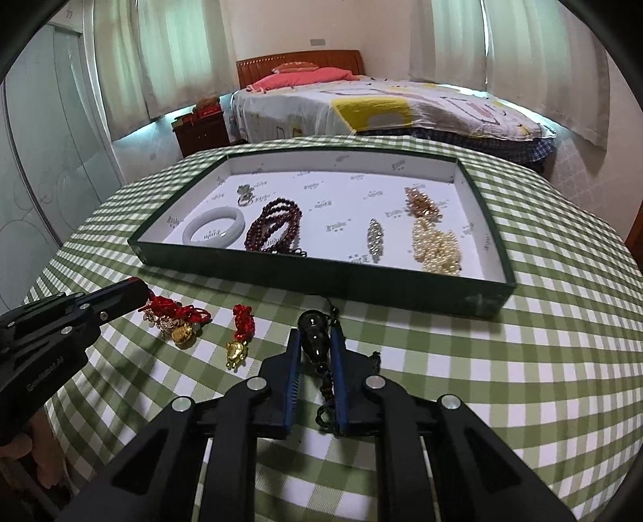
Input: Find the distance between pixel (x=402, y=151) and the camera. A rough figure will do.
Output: 10 in
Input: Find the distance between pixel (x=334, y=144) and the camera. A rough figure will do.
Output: 17 in
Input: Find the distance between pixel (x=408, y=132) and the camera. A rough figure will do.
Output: 21 in
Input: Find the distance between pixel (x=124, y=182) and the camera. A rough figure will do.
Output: 73 in
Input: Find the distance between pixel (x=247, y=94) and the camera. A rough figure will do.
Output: 61 in
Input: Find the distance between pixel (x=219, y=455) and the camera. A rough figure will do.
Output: 2 in
